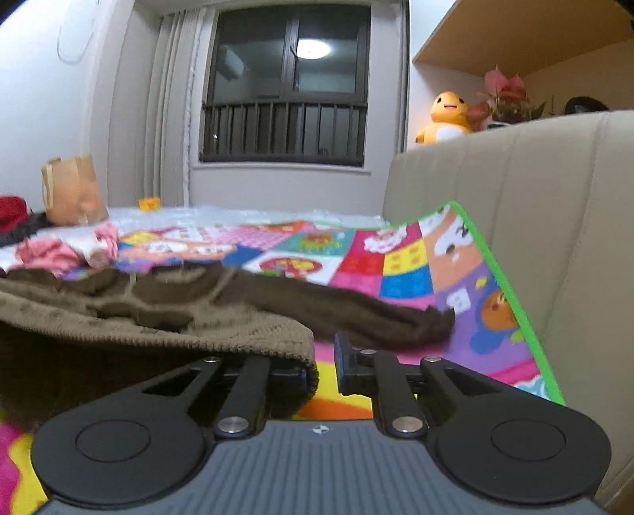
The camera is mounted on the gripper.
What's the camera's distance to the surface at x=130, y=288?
approximately 42.6 cm
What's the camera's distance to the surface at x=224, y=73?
approximately 213.4 cm
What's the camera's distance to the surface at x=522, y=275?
approximately 31.7 cm
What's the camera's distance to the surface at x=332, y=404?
approximately 25.2 cm
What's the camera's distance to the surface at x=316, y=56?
approximately 205.7 cm
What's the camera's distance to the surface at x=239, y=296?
approximately 41.1 cm
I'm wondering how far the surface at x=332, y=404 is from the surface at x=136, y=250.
approximately 69.2 cm
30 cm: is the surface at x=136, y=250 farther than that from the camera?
yes
